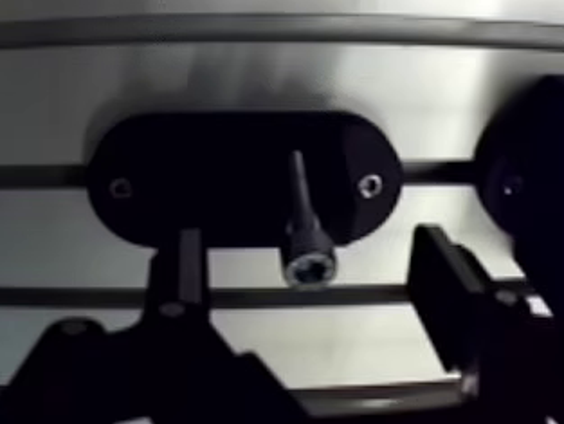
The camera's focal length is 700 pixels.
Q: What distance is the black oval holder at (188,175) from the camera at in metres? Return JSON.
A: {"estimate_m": 0.216}
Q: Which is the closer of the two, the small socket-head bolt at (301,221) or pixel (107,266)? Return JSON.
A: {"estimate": "small socket-head bolt at (301,221)"}
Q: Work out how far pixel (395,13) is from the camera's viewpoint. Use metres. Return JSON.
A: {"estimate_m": 0.214}
